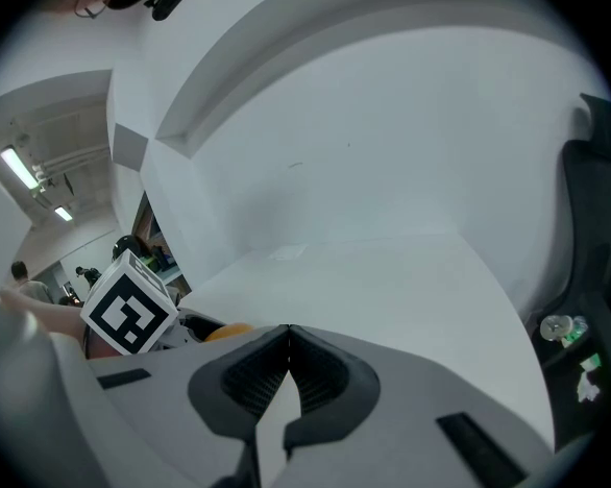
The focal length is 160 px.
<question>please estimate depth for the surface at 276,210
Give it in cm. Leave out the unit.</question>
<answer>57.9</answer>
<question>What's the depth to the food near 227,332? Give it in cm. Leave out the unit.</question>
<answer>18.7</answer>
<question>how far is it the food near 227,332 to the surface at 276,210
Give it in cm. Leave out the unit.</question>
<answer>46.6</answer>
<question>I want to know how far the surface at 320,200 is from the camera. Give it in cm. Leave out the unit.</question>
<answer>49.4</answer>
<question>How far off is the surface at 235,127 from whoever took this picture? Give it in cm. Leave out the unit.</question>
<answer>48.9</answer>
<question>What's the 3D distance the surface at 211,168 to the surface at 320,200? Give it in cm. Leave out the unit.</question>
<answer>55.2</answer>
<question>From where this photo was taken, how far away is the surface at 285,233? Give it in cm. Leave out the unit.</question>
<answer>60.9</answer>
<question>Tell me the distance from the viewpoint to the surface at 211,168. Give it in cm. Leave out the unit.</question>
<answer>62.7</answer>
